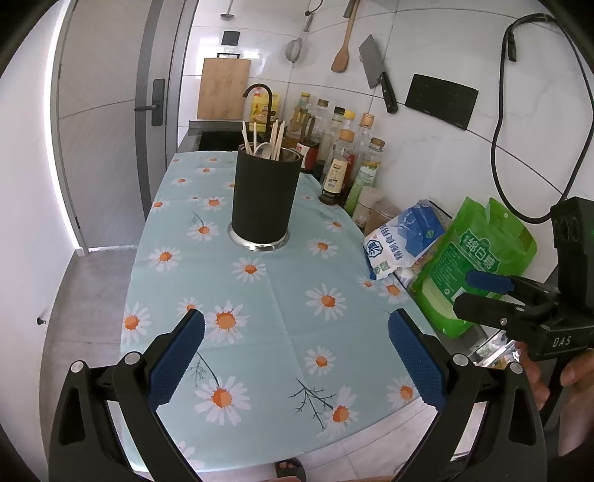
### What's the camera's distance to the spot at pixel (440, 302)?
13.1in

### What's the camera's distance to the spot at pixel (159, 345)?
3.0in

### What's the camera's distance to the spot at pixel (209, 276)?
13.2in

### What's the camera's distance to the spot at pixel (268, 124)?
42.4in

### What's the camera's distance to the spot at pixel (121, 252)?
54.0in

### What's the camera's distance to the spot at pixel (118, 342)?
35.5in

